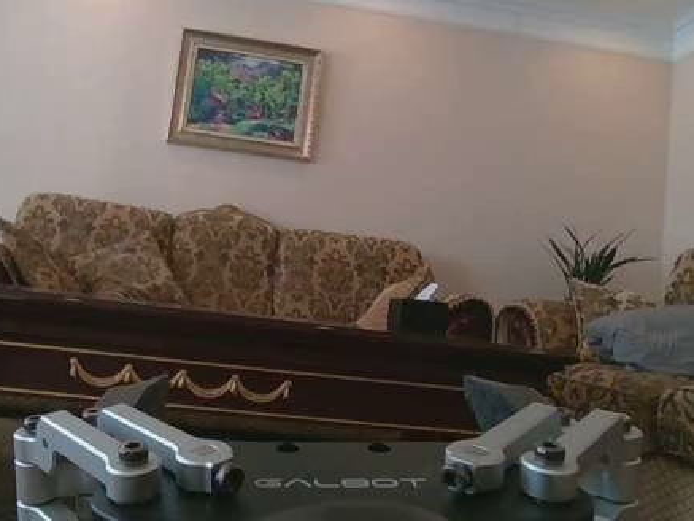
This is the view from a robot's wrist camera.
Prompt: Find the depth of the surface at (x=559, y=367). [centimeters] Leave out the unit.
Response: 137.4

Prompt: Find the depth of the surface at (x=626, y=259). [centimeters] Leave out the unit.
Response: 346.4

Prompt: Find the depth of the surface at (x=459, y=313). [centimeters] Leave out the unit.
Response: 253.5

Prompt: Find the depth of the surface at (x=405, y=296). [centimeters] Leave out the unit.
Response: 269.9

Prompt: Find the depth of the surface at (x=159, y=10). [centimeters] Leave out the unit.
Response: 329.9

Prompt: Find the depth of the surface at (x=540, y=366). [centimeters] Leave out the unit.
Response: 137.4

